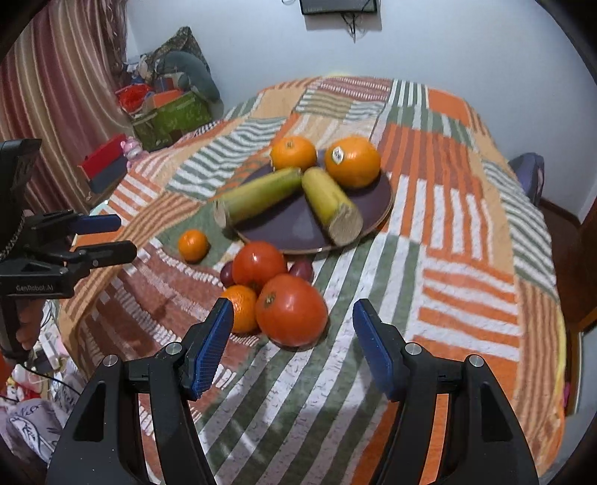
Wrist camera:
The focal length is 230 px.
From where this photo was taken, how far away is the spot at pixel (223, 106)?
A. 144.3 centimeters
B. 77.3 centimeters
A.
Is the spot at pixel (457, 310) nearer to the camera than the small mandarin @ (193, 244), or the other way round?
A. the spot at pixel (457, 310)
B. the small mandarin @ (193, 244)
A.
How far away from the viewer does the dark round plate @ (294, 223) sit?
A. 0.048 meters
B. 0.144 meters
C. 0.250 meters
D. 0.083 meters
C.
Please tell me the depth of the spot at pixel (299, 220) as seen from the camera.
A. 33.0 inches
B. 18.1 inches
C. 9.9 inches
C.
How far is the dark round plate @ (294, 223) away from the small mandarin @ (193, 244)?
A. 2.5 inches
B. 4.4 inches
B.
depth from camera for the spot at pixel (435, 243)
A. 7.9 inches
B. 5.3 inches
A.
